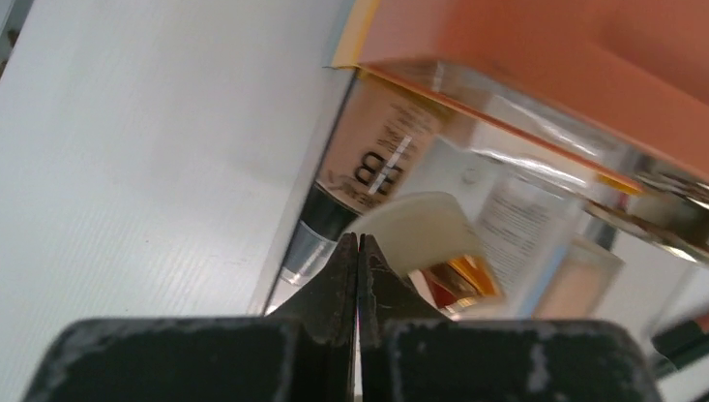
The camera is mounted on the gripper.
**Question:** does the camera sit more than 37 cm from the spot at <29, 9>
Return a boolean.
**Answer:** false

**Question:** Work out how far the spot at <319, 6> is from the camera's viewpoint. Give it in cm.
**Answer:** 24.4 cm

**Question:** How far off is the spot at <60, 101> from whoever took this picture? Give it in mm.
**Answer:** 240 mm

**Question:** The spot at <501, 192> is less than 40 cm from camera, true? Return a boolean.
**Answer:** true

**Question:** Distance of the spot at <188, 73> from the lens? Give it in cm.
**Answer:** 24.5 cm

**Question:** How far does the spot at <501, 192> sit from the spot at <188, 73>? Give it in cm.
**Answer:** 18.9 cm

